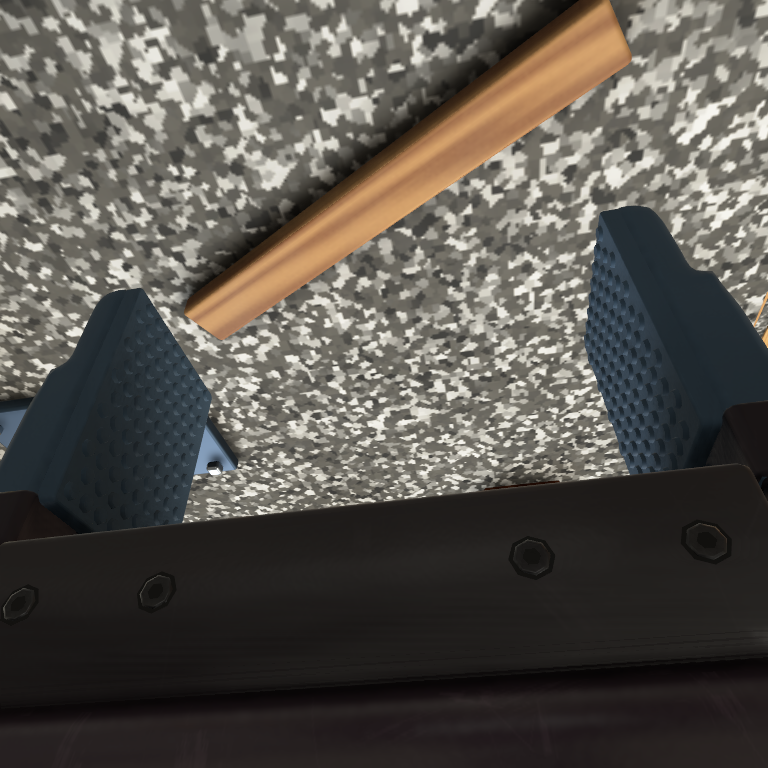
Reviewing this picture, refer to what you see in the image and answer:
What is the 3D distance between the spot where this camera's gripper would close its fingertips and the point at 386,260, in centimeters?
11.4

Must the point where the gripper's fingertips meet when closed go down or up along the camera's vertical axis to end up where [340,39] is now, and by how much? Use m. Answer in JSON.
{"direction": "up", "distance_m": 0.091}

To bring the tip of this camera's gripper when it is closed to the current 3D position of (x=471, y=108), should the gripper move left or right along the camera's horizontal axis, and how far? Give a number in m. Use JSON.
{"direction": "right", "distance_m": 0.030}

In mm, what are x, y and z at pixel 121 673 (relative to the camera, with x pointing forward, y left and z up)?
(61, 28, -31)

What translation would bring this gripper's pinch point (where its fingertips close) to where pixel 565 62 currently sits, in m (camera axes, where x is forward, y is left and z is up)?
(0.041, -0.056, 0.082)

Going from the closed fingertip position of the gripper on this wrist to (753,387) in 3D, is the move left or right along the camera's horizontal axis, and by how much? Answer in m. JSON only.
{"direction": "right", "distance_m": 0.052}

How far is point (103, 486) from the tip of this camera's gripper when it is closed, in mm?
66

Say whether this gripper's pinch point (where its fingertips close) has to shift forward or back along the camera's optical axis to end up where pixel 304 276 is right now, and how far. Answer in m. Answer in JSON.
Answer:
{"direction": "forward", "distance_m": 0.100}

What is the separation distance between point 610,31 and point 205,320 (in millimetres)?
182

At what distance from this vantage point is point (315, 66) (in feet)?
0.595

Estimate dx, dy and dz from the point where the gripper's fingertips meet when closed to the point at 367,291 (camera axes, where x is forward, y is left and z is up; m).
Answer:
(0.120, 0.006, 0.025)

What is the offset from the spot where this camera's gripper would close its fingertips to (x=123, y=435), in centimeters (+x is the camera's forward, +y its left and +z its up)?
(-2.2, 4.8, -2.5)

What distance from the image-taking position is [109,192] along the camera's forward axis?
213mm

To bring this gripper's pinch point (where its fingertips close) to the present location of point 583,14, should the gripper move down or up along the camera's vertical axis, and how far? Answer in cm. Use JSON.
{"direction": "up", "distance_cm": 9.0}

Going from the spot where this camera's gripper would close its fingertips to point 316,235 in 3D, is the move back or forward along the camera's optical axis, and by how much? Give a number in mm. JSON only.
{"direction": "forward", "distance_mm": 85}

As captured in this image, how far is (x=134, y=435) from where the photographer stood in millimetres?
112

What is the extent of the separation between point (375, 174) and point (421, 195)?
1.8 centimetres

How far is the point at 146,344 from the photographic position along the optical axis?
0.121m

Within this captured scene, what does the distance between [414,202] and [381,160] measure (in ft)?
0.062

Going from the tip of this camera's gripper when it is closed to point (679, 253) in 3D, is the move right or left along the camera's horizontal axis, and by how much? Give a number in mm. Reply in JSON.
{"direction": "right", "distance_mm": 53}
